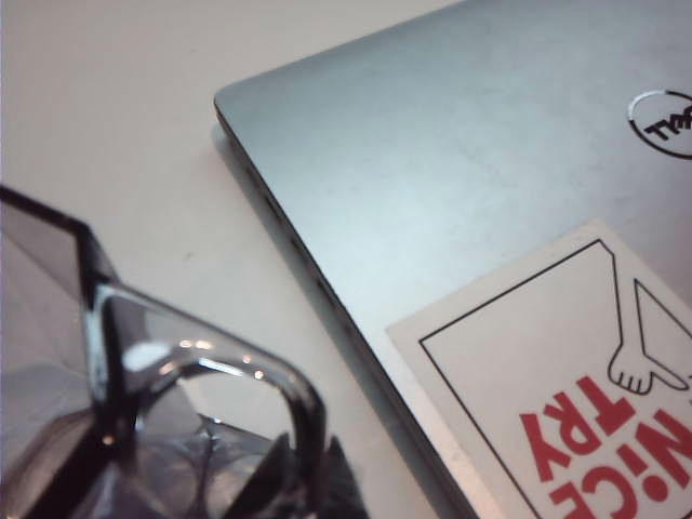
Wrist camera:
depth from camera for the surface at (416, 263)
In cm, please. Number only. 16.8
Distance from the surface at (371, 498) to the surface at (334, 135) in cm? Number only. 13.1
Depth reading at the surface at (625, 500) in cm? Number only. 13.3
